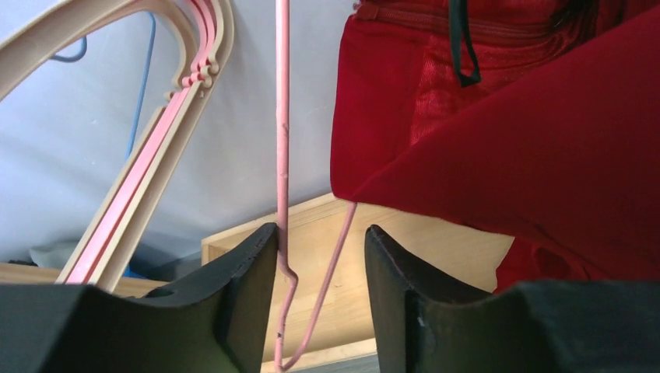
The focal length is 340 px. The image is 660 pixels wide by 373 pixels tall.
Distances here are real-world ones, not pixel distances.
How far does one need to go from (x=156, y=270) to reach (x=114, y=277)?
0.552m

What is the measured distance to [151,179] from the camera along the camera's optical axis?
0.223 m

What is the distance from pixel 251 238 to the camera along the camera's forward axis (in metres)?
0.125

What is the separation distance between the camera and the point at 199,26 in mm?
264

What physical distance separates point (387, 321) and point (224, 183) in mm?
436

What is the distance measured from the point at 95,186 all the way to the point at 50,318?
0.501 metres

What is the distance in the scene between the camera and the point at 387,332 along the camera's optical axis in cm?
9.7

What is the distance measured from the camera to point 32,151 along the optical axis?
0.375m

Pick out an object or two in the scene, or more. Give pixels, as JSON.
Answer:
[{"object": "pink hanger", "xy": [282, 117]}, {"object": "red skirt", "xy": [507, 155]}]

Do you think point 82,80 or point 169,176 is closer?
point 169,176

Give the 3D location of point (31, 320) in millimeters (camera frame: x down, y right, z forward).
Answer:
(13, -28, 32)

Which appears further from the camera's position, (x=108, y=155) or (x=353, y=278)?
(x=353, y=278)

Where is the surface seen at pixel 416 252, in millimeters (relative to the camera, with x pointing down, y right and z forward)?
(91, 134, 498)

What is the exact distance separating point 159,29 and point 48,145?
8.19 inches

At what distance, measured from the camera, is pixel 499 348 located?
0.138ft

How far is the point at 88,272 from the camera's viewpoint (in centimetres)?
20.2

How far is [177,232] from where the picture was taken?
60.1cm

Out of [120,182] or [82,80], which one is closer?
[120,182]
